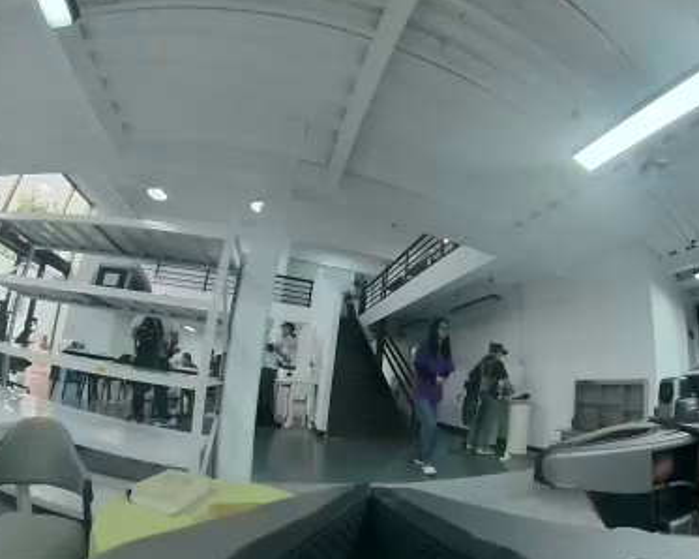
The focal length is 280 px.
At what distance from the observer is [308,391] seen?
4.336 metres

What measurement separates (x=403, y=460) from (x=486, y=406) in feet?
5.797

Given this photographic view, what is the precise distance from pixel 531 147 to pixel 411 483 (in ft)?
9.375

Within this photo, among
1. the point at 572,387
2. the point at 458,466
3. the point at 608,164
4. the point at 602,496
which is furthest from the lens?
the point at 572,387

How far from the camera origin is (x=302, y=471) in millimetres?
2043

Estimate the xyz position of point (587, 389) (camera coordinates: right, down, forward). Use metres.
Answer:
(2.829, 1.191, 2.516)

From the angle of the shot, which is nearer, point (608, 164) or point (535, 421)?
point (608, 164)

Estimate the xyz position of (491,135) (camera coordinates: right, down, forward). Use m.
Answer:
(1.004, -1.090, 1.886)

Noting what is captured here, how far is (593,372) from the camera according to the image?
100.72 inches

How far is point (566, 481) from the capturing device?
0.124 metres

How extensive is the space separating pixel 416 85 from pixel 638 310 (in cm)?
322.3

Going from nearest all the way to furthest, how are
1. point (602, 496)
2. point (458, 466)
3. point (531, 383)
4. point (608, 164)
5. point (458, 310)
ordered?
point (602, 496) < point (608, 164) < point (458, 466) < point (531, 383) < point (458, 310)

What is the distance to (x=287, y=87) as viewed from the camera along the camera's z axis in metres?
1.785

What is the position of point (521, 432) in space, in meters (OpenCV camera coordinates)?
(2.270, 1.943, 2.949)

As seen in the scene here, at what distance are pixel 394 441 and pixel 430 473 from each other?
4.615 ft

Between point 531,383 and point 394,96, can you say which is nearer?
point 394,96

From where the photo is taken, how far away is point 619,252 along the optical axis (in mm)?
2653

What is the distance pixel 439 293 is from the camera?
4.504 m

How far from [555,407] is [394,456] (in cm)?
223.5

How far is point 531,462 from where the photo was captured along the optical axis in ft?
8.095

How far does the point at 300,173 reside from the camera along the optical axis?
95.98 inches

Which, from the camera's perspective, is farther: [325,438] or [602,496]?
[325,438]

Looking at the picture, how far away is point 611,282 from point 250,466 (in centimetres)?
424.1
